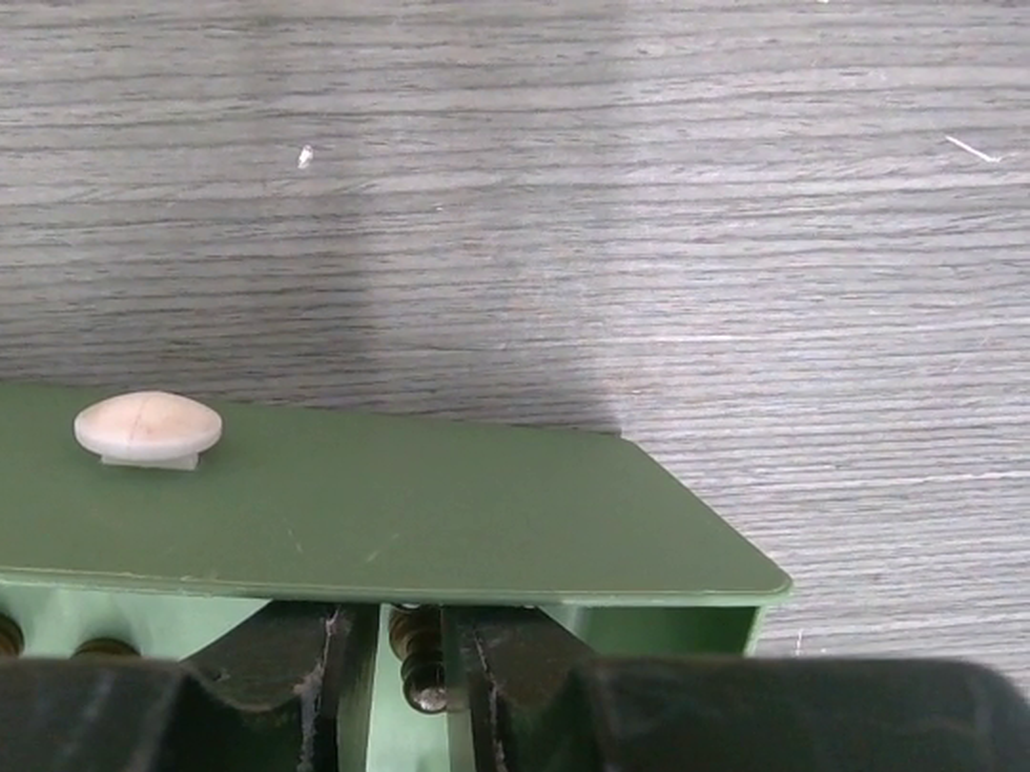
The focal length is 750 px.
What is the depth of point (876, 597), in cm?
18.1
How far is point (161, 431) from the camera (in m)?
0.108
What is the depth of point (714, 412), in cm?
16.1
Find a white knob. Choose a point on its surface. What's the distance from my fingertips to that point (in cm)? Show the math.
Where the fingertips would meet: at (408, 546), depth ~ 14.9 cm
White knob: at (145, 427), depth ~ 10.8 cm
Ahead = object depth - fingertip depth = 10.8 - 14.9 = -4.1 cm
Right of the fingertips ~ -3.7 cm
Down from the fingertips ~ -2.2 cm
Total distance = sqrt(ahead**2 + right**2 + down**2) = sqrt((-4.1)**2 + (-3.7)**2 + (-2.2)**2) = 5.9 cm
